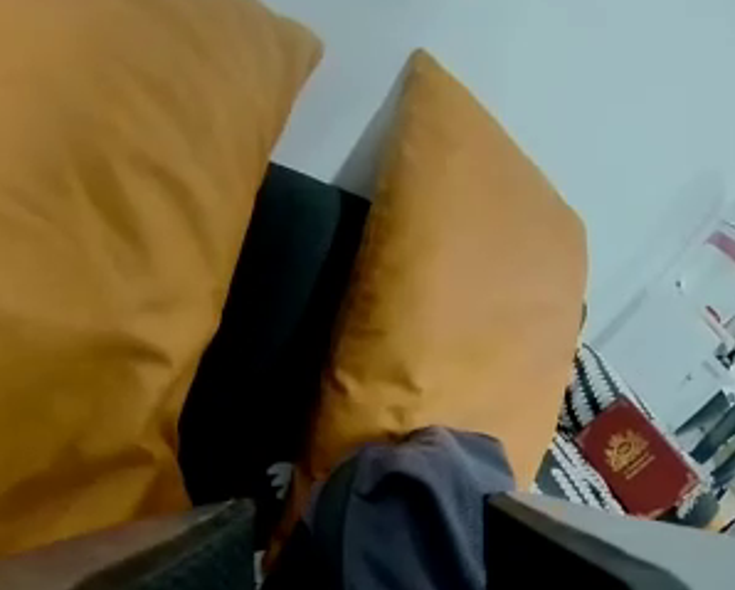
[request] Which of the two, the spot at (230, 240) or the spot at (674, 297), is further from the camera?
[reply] the spot at (674, 297)
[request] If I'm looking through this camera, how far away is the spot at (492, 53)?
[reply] 0.389 m
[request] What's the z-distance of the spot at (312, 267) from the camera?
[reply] 0.379 m
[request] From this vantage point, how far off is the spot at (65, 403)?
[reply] 0.121 m
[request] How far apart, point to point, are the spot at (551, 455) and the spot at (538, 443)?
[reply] 0.411 m
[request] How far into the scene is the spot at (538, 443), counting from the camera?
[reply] 0.425 m
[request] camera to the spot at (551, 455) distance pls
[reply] 0.742 m
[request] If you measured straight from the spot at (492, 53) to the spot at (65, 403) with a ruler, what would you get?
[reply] 0.502 m
